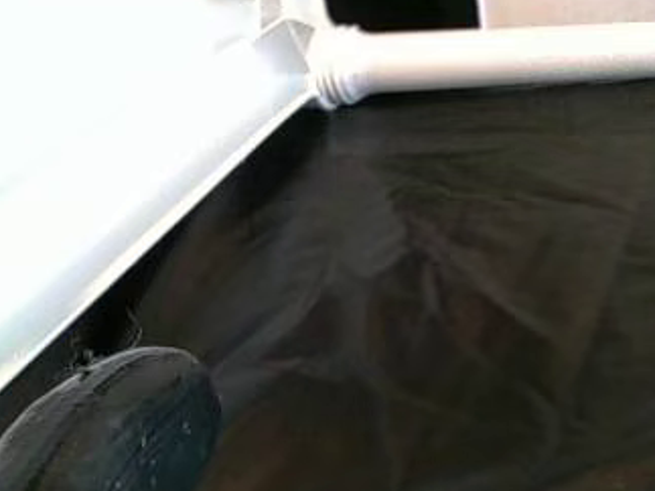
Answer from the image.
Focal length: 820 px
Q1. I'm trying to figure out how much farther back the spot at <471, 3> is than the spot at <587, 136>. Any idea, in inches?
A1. 8.0 inches more distance.

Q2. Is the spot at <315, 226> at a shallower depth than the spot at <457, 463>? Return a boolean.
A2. False

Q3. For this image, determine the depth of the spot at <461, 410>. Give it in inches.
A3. That's 10.2 inches.

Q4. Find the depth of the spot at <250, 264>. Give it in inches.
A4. Approximately 15.6 inches.

